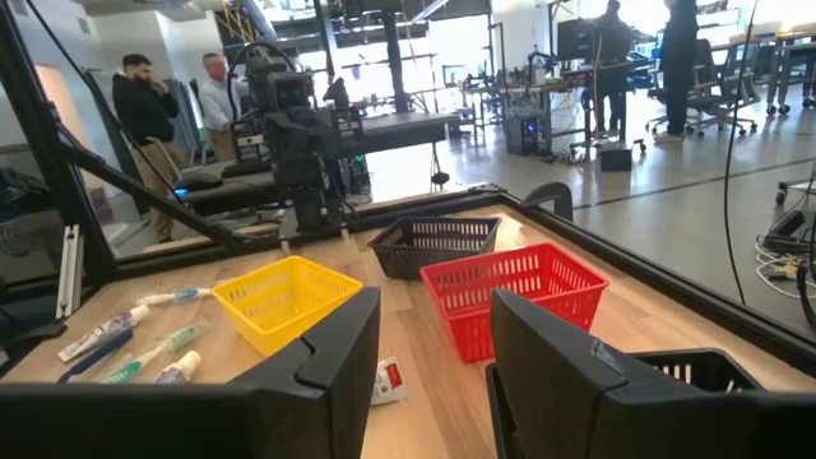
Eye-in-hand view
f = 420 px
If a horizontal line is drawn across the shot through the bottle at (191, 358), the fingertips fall above it.
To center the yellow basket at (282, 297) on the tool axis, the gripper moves 6.5 in to the left and 8.0 in down.
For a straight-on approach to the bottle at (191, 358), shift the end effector 8.9 in to the left and 8.2 in down.
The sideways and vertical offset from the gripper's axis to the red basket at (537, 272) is 5.4 in to the right and 5.9 in down.
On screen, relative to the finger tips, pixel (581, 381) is lower.
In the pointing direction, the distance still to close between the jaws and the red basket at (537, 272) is 12.7 in.
